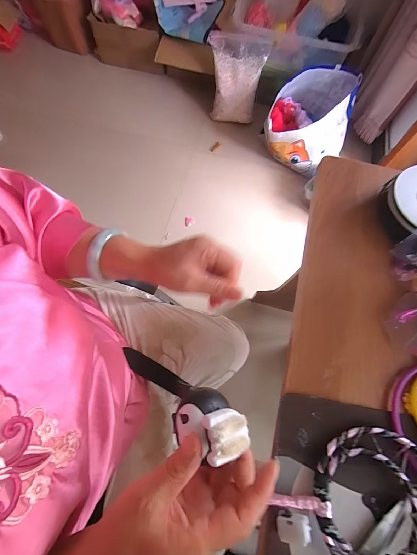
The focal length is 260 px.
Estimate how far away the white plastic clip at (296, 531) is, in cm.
23.4
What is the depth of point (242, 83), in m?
1.133
